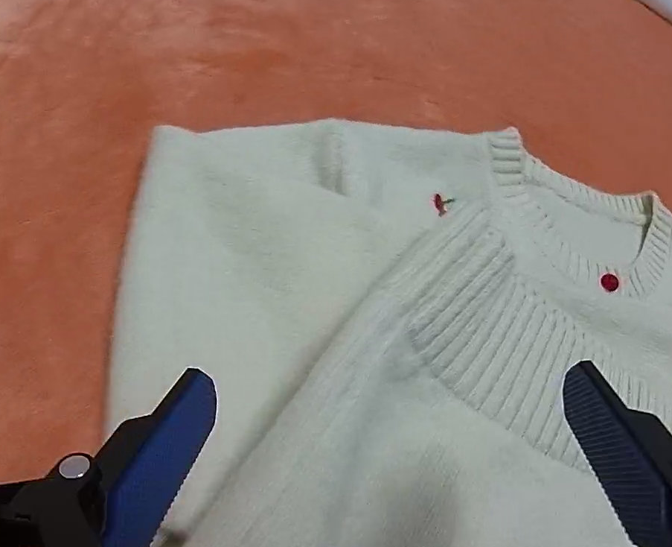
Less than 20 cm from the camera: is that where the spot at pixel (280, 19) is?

No

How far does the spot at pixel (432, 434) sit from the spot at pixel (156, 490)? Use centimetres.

11.0

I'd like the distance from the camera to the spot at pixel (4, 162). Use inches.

6.5

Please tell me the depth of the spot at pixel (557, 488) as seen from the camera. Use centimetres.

15.7

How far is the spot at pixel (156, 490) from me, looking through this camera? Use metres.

0.078

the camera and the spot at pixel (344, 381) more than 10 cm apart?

Yes

